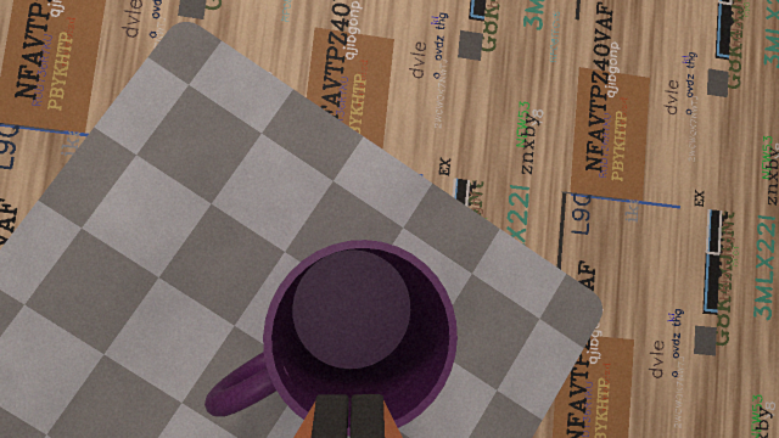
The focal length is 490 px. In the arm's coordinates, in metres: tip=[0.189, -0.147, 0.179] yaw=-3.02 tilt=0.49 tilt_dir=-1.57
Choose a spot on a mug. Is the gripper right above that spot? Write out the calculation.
Mug: pixel (351, 335)
Going straight down, the gripper lands at: (341, 327)
Error right in the image ≈ 0.006 m
Error up in the image ≈ -0.004 m
Image right, in the arm's axes = (cos(yaw), sin(yaw)) = (cos(-3.02), sin(-3.02)) = (-0.993, -0.121)
Image up, in the arm's axes = (-sin(yaw), cos(yaw)) = (0.121, -0.993)
Move = error right * image right + error up * image up = 0.006 * (-0.993, -0.121) + (-0.004) * (0.121, -0.993) = (-0.006, 0.003) m
Target = tip + move = (0.189, -0.147) + (-0.006, 0.003) = (0.183, -0.144) m
Distance to move = sqrt((-0.006)^2 + 0.003^2) = 0.007 m
Lined up (within 0.02 m)? 0.007 < 0.02, so yes
